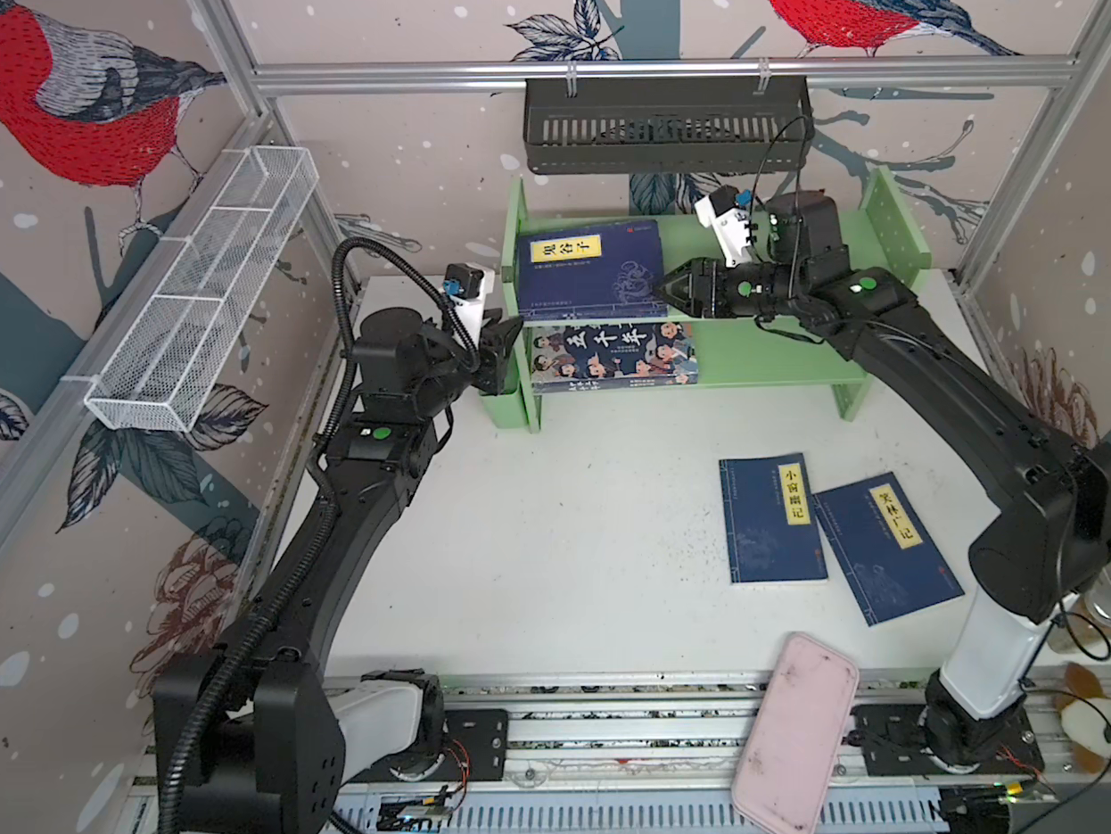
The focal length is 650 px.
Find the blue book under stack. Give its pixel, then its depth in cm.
(773, 524), 91.2 cm
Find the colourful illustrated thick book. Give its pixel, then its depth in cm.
(646, 353), 92.7 cm
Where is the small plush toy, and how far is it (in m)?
(1083, 730), 0.728 m
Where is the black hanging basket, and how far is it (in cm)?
(572, 126), 95.0 cm
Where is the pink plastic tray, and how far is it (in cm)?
(798, 726), 73.8 cm
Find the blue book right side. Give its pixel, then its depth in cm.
(896, 569), 87.5 cm
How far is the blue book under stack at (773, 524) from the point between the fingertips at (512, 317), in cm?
46.7
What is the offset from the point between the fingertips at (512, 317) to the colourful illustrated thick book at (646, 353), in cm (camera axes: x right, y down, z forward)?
16.8, 4.9, 13.3
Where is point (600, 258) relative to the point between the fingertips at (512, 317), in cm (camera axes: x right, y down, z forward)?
10.7, -7.7, 3.8
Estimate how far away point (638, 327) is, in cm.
95.3
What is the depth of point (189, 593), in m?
0.827
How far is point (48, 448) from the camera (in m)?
0.590
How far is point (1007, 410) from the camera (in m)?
0.505
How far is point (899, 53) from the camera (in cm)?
94.4
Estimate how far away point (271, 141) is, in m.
0.988
